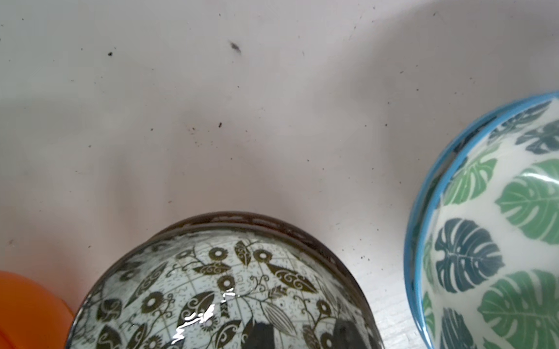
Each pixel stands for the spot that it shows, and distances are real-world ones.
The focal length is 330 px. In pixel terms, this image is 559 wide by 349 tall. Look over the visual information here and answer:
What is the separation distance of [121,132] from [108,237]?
57 mm

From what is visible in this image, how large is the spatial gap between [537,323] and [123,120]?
0.766 ft

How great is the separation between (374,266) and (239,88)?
0.393 feet

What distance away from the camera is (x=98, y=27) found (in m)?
0.185

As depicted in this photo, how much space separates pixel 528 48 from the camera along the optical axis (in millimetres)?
163

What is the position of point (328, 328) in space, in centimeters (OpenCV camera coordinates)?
(2.3, 6.5, 15.2)

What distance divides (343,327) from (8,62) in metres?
0.220

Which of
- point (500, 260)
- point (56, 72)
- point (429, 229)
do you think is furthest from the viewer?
point (56, 72)

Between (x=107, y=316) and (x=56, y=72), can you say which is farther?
(x=56, y=72)

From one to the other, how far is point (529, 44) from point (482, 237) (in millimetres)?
102

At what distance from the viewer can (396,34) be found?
16.9 centimetres

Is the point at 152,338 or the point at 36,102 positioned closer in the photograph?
the point at 152,338

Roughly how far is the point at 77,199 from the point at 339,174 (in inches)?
5.89

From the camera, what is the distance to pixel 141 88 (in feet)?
0.613

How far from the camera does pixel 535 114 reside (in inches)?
4.33

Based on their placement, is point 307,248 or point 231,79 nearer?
point 307,248

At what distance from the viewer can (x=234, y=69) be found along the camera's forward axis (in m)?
0.180

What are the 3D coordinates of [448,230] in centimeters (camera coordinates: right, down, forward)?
(8.3, 2.5, 15.6)

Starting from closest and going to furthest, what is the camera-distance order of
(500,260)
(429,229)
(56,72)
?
1. (429,229)
2. (500,260)
3. (56,72)

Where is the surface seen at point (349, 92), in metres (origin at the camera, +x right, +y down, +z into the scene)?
(0.039, -0.043, 0.175)

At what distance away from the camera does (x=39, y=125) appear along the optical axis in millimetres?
195

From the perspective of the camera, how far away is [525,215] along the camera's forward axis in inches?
6.02

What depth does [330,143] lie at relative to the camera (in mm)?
179
